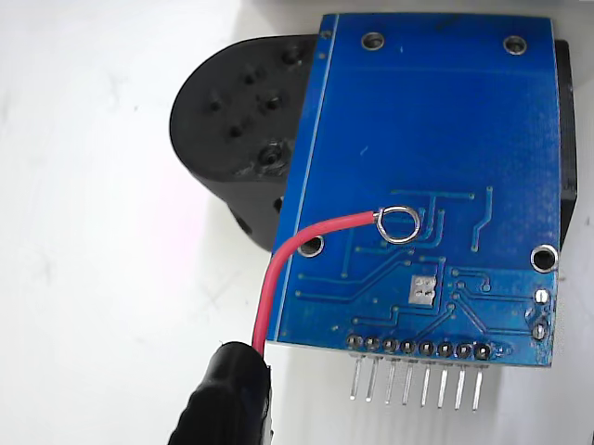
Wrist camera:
How far do you reckon the surface at (x=539, y=312) is from the circuit board at pixel (x=436, y=130)? Answer in centimetres.
around 6.5 centimeters
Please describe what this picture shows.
A black tool holding a red wire with a looped metal end is positioned over a blue circuit board with a row of metal pins, which rests on a black object.
Tell me how far into the scene the surface at (x=166, y=64) sits, measured from the camera. Answer in centimetres.
around 34.3 centimeters
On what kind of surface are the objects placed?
A plain white surface.
Is the separation between the surface at (x=422, y=95) and the camera under 30 centimeters? True or false?
true
